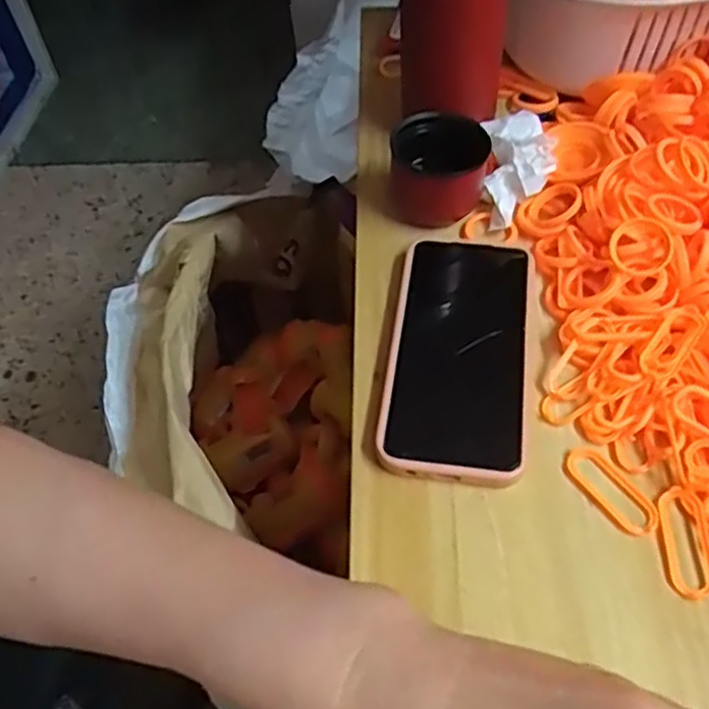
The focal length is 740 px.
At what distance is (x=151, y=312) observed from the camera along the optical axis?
678 millimetres

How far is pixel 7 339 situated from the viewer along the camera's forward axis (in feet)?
4.621

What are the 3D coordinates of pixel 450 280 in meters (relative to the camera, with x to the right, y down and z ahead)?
(0.086, -0.066, 0.657)

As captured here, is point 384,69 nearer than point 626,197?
No

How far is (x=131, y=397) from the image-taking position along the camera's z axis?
643mm

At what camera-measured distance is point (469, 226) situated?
0.495 meters

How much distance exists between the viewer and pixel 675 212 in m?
0.450

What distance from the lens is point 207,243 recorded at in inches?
26.29

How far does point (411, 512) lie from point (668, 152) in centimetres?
27.4

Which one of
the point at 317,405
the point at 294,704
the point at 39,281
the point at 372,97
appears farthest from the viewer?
the point at 39,281

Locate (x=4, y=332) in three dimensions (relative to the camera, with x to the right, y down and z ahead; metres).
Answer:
(-0.673, -0.042, 1.419)

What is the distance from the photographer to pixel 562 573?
1.164ft

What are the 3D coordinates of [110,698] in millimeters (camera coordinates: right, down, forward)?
(-176, 249, 534)

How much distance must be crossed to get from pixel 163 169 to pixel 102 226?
0.189 m

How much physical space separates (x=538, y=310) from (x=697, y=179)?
0.411ft

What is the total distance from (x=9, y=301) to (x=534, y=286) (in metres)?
1.289

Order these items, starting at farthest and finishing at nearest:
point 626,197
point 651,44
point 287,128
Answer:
point 287,128, point 651,44, point 626,197

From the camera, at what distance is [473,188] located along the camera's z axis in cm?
47.8

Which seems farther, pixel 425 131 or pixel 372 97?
pixel 372 97

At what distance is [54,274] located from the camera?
1.501 m

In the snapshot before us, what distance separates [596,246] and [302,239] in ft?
1.407

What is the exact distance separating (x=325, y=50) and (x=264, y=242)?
0.381m

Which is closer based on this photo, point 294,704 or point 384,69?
point 294,704
